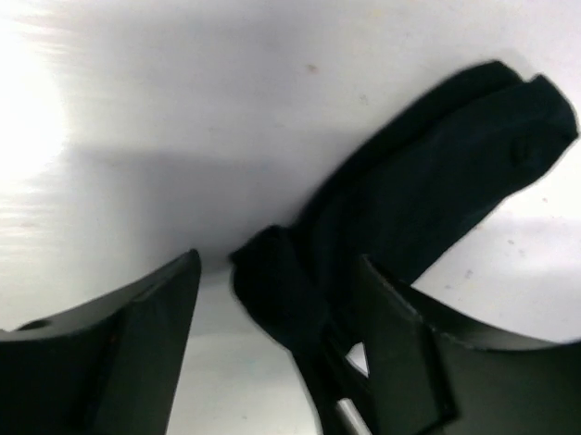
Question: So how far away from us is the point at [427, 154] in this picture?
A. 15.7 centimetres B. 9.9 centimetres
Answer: A

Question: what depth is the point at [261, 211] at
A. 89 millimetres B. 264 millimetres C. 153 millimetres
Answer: C

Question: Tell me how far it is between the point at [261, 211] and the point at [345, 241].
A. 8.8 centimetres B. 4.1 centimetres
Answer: B

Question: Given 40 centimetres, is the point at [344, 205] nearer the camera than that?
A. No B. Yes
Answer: B

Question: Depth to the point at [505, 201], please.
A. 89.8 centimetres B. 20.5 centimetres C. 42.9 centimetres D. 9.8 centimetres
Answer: B

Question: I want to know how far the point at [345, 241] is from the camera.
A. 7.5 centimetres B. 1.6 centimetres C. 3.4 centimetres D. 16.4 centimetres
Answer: D

